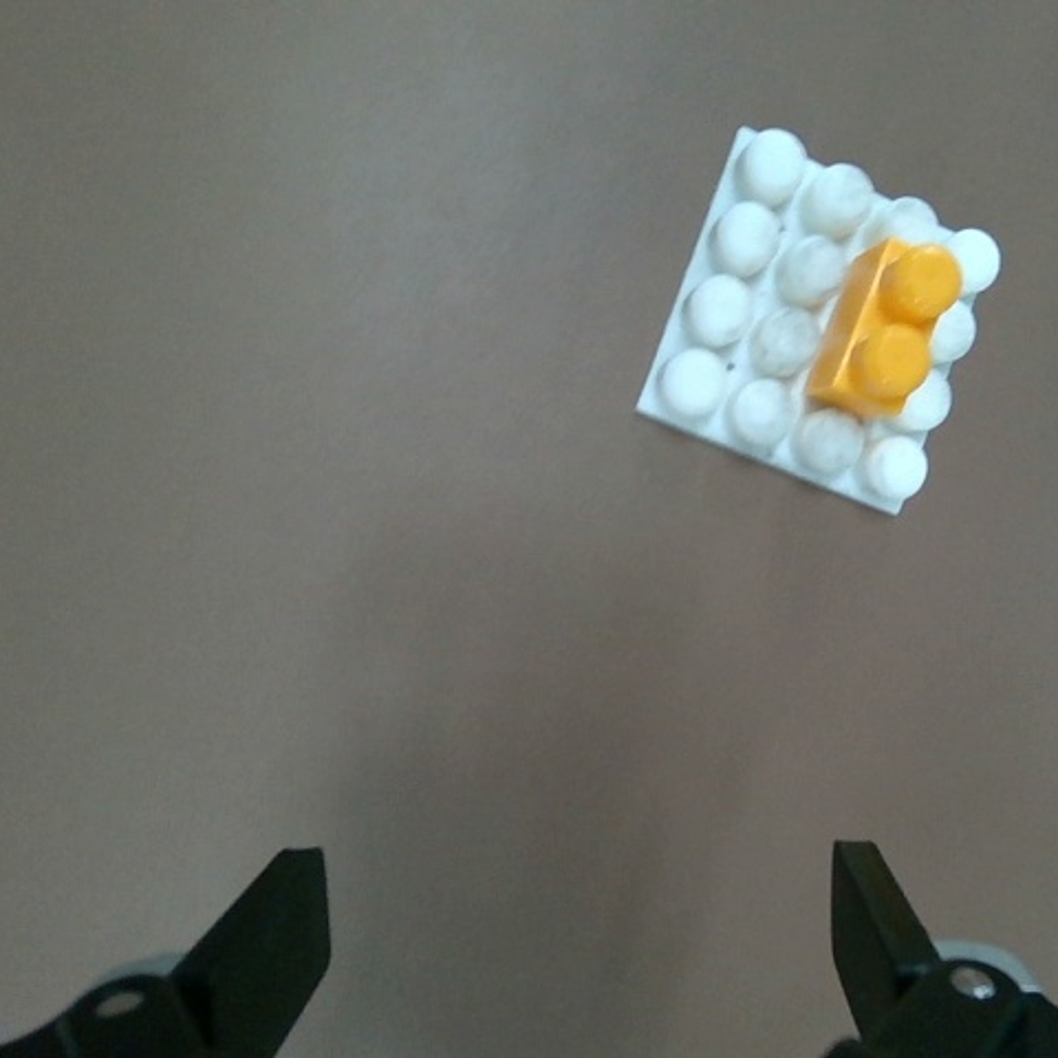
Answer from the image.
The camera sees the yellow block at a depth of 0.321 meters.
Based on the photo, the length of the yellow block is estimated at 0.067 meters.
